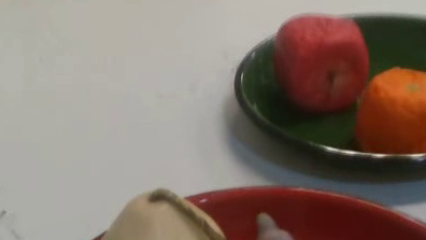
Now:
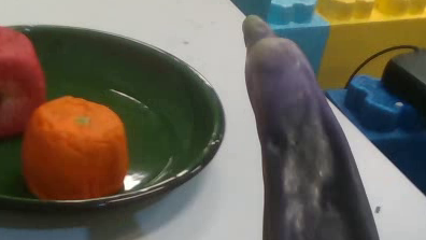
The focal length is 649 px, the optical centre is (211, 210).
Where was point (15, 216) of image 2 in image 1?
[352, 174]
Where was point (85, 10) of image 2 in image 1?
[382, 2]
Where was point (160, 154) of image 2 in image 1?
out of view
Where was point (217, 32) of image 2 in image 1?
out of view
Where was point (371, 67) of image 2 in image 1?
out of view
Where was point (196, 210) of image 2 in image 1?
out of view
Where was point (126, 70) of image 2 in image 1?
out of view
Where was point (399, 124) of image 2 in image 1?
out of view
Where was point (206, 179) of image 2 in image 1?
out of view
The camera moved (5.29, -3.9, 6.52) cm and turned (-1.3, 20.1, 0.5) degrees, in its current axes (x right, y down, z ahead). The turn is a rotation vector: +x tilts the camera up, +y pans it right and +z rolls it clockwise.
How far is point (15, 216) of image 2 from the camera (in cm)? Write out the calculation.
Same point in image 1: (352, 174)
Lens distortion: small
With the camera's turn undone = (352, 174) rotated by (1.3, -20.1, -0.5) degrees = (121, 159)
Disparity in x = 121 − 15 = 106 px
Pixels from centre = 121 − 211 = -90 px
Depth = (focal length × move right − pixels from centre × move ahead) ÷ disparity = (649 × 5.29 − (-90) × 6.52) ÷ 106 = (3433.21 − (-586.8)) ÷ 106 = 4020.01 ÷ 106 = 37.9 cm
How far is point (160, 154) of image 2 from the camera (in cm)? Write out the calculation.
Same point in image 1: out of view, so can't triangulate
Depth ≈ 45.2 cm
